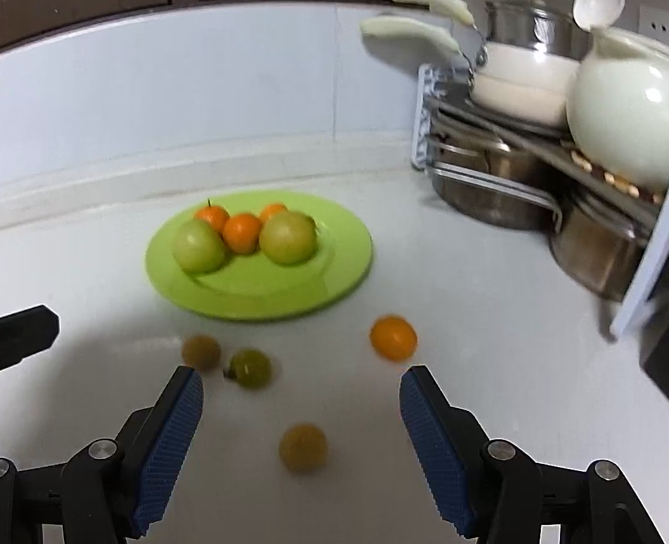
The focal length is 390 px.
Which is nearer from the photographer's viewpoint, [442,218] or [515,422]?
[515,422]

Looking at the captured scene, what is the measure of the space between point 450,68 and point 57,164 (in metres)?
0.567

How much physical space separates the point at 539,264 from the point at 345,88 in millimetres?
341

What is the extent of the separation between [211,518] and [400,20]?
527 millimetres

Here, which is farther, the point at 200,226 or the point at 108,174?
the point at 108,174

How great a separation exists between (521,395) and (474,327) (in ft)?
0.245

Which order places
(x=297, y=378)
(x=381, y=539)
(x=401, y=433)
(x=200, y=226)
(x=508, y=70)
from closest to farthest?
(x=381, y=539), (x=401, y=433), (x=297, y=378), (x=200, y=226), (x=508, y=70)

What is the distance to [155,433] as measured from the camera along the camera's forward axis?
0.256ft

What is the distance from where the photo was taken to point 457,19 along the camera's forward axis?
0.388m

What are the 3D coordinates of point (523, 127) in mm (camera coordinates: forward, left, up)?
(364, -206, 153)

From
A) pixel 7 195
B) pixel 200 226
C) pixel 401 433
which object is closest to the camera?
pixel 401 433

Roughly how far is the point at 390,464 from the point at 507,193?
30.5cm

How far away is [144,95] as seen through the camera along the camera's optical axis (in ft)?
1.373

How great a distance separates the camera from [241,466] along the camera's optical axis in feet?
0.672

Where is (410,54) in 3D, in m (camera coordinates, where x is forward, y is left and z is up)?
(0.496, -0.116, 0.311)

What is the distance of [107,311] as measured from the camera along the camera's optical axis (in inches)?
11.95

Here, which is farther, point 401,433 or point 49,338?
point 401,433

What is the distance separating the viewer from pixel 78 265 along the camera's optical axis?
0.357 metres

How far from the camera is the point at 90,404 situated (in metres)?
0.225

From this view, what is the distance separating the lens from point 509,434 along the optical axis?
0.228 meters

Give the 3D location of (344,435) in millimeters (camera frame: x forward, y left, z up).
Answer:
(229, -7, -101)

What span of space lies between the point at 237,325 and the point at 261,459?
120 millimetres

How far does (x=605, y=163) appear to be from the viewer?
0.273 m
